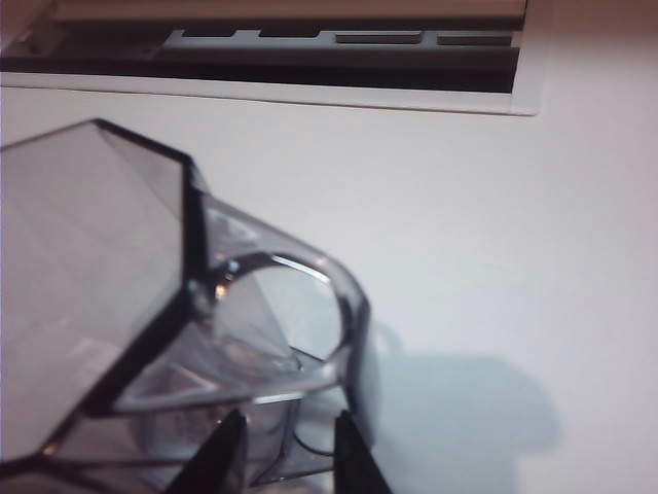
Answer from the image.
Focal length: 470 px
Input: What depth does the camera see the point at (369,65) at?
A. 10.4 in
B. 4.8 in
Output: A.
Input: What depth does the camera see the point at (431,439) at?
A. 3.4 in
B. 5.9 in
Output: B.
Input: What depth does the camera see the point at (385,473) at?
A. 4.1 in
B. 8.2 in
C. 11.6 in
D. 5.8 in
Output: D.
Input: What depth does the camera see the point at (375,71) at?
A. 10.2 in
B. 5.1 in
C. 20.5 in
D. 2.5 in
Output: A.
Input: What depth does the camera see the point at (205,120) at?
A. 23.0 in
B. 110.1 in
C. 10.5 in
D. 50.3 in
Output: C.
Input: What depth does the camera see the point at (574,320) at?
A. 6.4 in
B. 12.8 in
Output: A.
